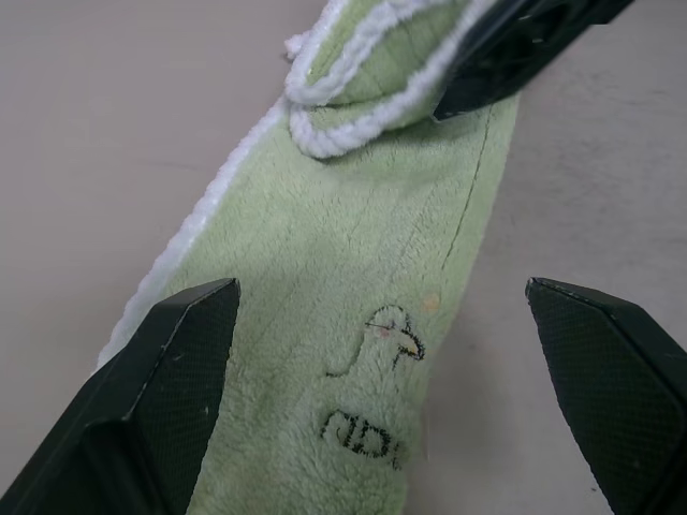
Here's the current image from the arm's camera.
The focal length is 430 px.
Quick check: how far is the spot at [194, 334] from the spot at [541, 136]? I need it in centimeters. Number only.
18.2
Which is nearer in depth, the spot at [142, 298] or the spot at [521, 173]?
spot at [142, 298]
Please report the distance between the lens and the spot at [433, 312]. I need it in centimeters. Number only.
13.2
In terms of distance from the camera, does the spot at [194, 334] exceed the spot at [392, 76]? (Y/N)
N
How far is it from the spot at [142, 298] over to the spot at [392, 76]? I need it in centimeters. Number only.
11.6
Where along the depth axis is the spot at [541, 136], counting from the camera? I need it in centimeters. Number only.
19.4
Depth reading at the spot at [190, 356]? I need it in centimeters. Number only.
7.2
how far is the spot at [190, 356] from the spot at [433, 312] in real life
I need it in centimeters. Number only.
8.0
